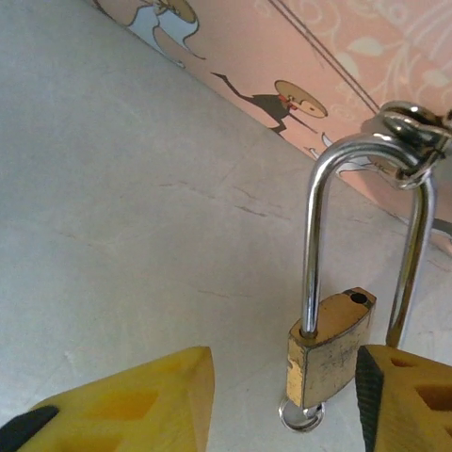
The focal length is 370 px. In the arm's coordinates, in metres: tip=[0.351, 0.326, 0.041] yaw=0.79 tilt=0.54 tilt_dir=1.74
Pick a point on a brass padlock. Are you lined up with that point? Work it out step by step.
Brass padlock: at (330, 344)
Spot straight below the gripper: (259, 337)
Offset right in the picture ≈ 0.013 m
Offset up in the picture ≈ 0.003 m
Picture right, in the arm's axes = (cos(yaw), sin(yaw)) = (cos(0.79), sin(0.79)) = (0.704, 0.710)
Picture up, in the arm's axes = (-sin(yaw), cos(yaw)) = (-0.710, 0.704)
Move = offset right × picture right + offset up × picture up = 0.013 × (0.704, 0.710) + 0.003 × (-0.710, 0.704) = (0.007, 0.011) m
New position = tip + move = (0.351, 0.326) + (0.007, 0.011) = (0.358, 0.337) m
Distance to move = √(0.007² + 0.011²) = 0.013 m
Lined up (within 0.02 m)? 0.013 < 0.02, so yes
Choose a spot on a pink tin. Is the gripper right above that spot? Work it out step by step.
Pink tin: at (388, 56)
Spot straight below the gripper: (259, 337)
Offset right in the picture ≈ 0.001 m
Offset up in the picture ≈ 0.059 m
Picture right, in the arm's axes = (cos(yaw), sin(yaw)) = (cos(0.79), sin(0.79)) = (0.704, 0.710)
Picture up, in the arm's axes = (-sin(yaw), cos(yaw)) = (-0.710, 0.704)
Move = offset right × picture right + offset up × picture up = 0.001 × (0.704, 0.710) + 0.059 × (-0.710, 0.704) = (-0.041, 0.042) m
New position = tip + move = (0.351, 0.326) + (-0.041, 0.042) = (0.310, 0.368) m
Distance to move = √((-0.041)² + 0.042²) = 0.059 m
Lined up (within 0.02 m)? 0.059 ≥ 0.02, so no
